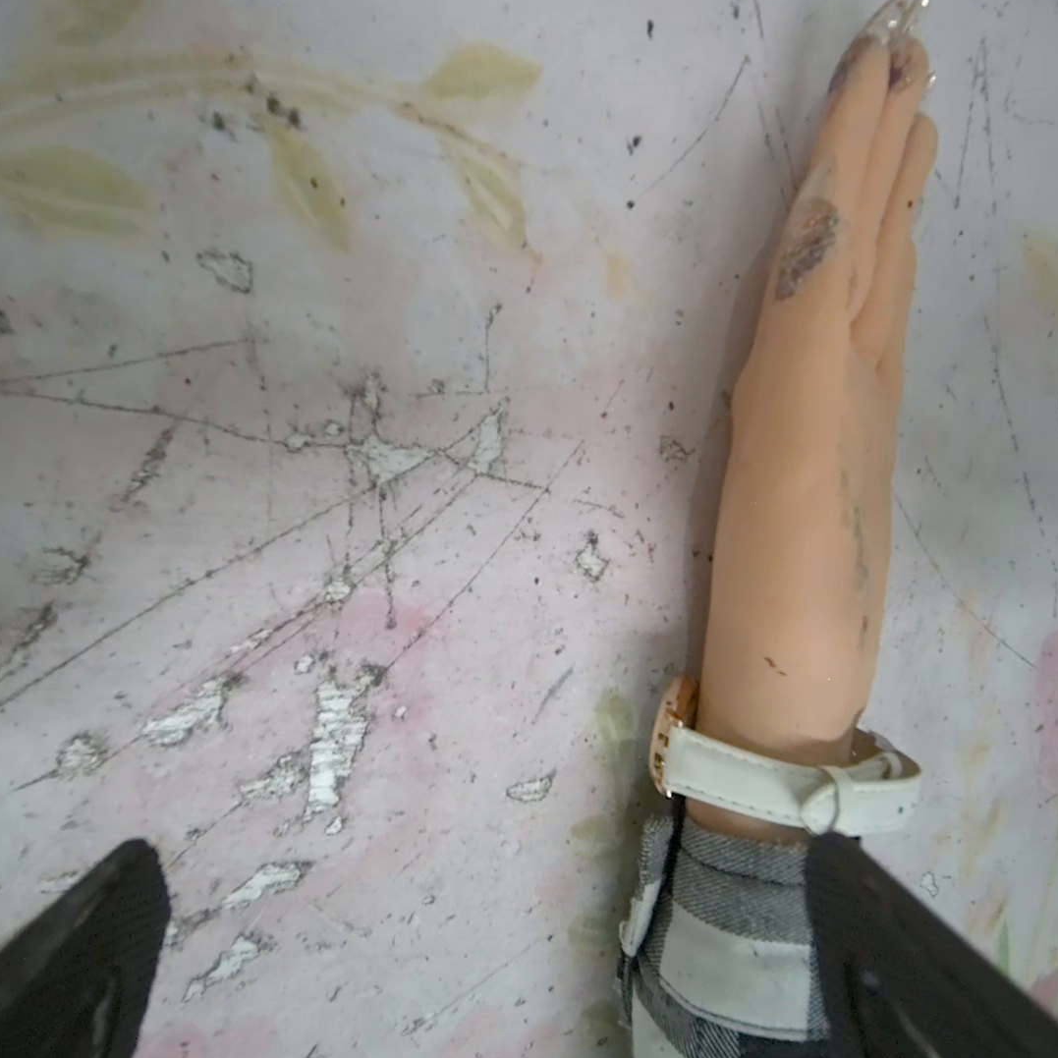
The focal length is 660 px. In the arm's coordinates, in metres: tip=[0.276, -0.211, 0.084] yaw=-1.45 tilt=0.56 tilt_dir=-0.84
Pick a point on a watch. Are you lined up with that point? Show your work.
Watch: pixel (861, 798)
Where the gripper would land: (347, 686)
Offset right in the image ≈ 0.112 m
Offset up in the image ≈ -0.029 m
Image right, in the arm's axes = (cos(yaw), sin(yaw)) = (cos(-1.45), sin(-1.45)) = (0.121, -0.993)
Image up, in the arm's axes = (-sin(yaw), cos(yaw)) = (0.993, 0.121)
Move = offset right × image right + offset up × image up = 0.112 × (0.121, -0.993) + (-0.029) × (0.993, 0.121) = (-0.015, -0.115) m
New position = tip + move = (0.276, -0.211) + (-0.015, -0.115) = (0.261, -0.326) m
Length of the move = √((-0.015)² + (-0.115)²) = 0.116 m
Lined up (within 0.02 m)? 0.116 ≥ 0.02, so no
